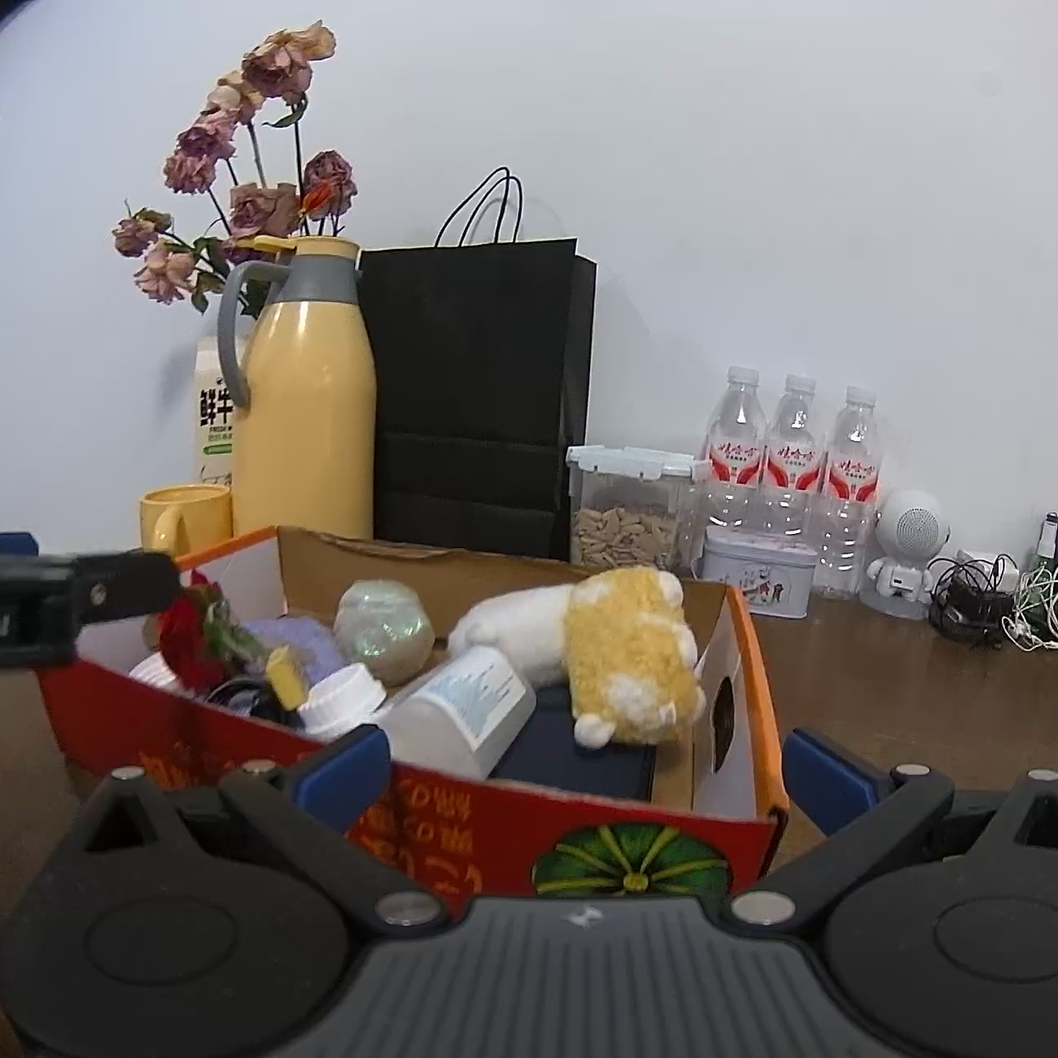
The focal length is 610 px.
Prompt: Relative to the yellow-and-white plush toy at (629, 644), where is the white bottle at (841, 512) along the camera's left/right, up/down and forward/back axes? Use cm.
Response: 23.9 to the right, 9.9 up and 33.0 forward

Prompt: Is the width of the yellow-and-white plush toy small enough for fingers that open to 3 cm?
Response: no

